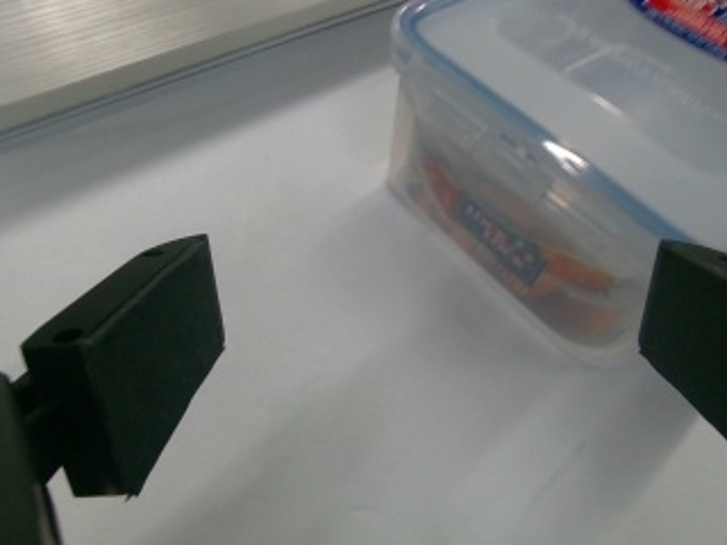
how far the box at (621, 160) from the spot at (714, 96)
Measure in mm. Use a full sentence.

distance from the box at (621, 160) to the spot at (714, 96) is roughly 45 millimetres

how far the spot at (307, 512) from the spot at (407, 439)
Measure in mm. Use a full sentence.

distance from the spot at (307, 512) to the spot at (407, 439) is roughly 34 millimetres

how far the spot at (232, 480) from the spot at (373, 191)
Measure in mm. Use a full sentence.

distance from the spot at (232, 480) to the spot at (373, 191) is roughly 115 millimetres

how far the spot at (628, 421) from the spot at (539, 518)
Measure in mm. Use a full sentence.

distance from the spot at (628, 421) to the spot at (539, 518) is roughly 45 millimetres

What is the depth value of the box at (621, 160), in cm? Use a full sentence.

The distance from the camera to the box at (621, 160) is 12.2 centimetres.

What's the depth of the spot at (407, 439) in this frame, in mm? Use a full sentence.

Relative to the camera, the spot at (407, 439) sits at a depth of 144 millimetres.

